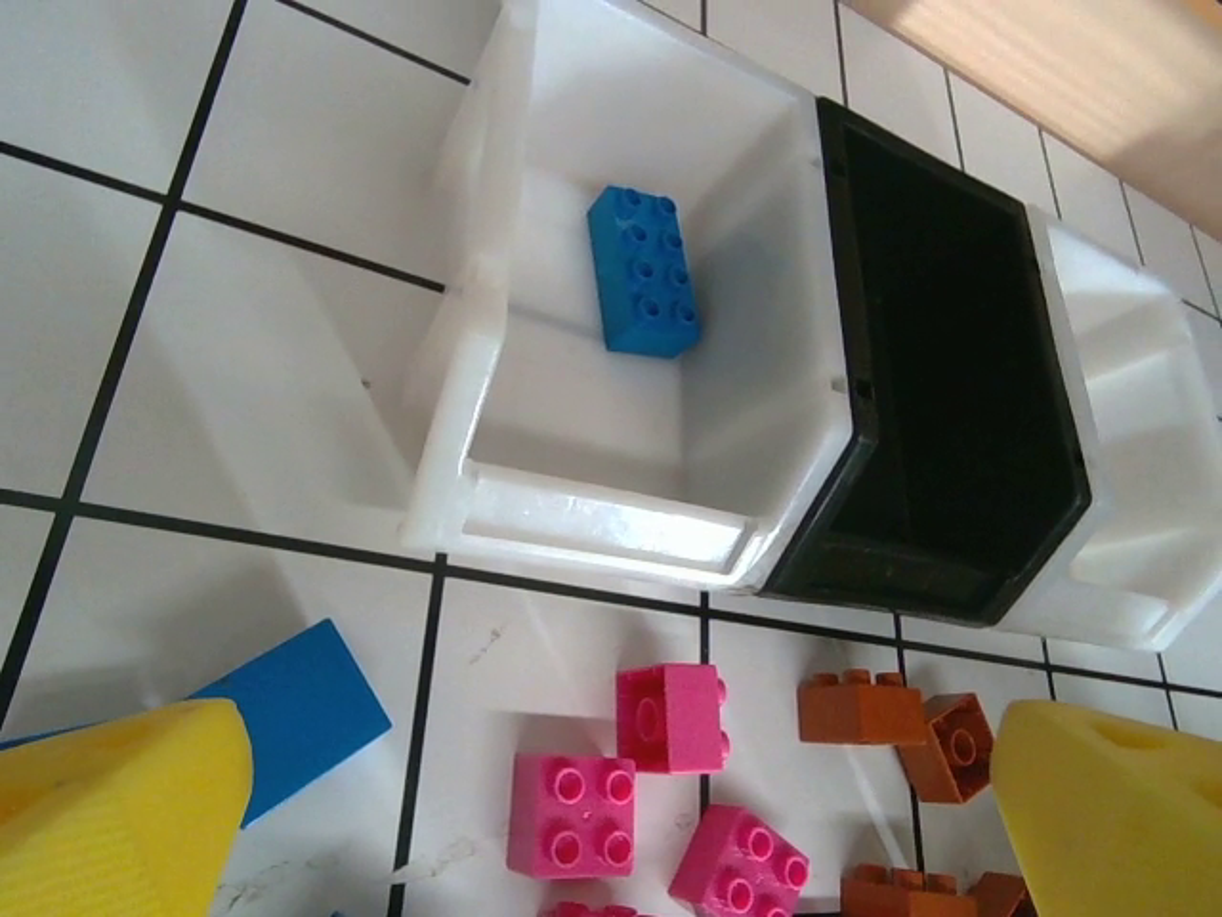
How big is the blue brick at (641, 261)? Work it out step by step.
True span ≈ 6.6 cm
Opposite edges: (632, 190), (654, 355)
Apparent span = √((654 − 632)² + (355 − 190)²) = 166 px
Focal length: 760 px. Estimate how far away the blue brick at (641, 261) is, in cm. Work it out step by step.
Depth = focal length × true span / apparent span = 760 × 6.6 / 166 = 30.2 cm
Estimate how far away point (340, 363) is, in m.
0.242
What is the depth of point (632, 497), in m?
0.224
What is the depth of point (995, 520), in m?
0.313
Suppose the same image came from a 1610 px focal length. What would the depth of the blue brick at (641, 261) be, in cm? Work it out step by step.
Depth = focal length × true span / apparent span = 1610 × 6.6 / 166 = 64.0 cm
